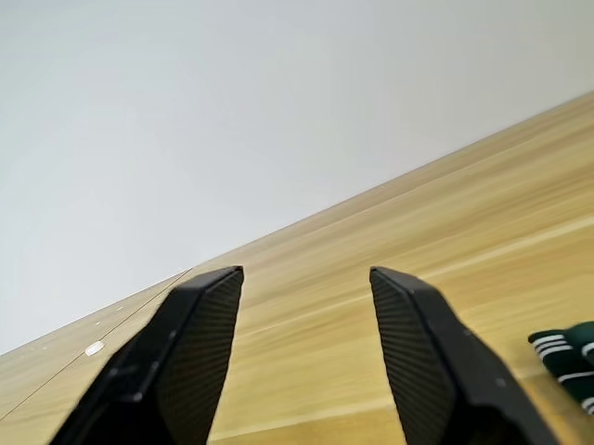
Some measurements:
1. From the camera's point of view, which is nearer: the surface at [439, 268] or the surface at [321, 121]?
the surface at [439, 268]
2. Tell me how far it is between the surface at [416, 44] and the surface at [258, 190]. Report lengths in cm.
~37.6 cm
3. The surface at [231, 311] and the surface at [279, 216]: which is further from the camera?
the surface at [279, 216]
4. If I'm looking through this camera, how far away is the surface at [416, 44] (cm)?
~46.1 cm
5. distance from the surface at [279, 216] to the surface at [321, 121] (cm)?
~20.8 cm
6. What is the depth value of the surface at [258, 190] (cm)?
~59.1 cm
